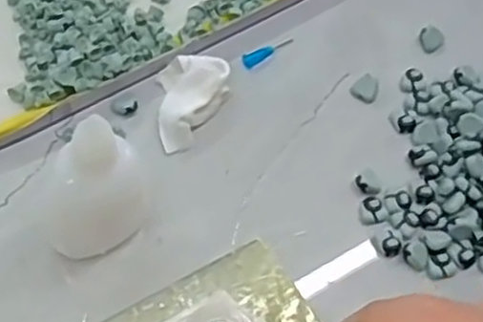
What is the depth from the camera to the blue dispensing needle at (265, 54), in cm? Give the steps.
Edges: (242, 64), (291, 39)
Physical size parallel to the image plane ≈ 2.8 cm
Apparent size = sqrt((291 - 242)^2 + (64 - 39)^2) = 55 px
Focal length ≈ 710 px
Depth = focal length * physical size / apparent size = 710 * 2.8 / 55 = 36.1 cm
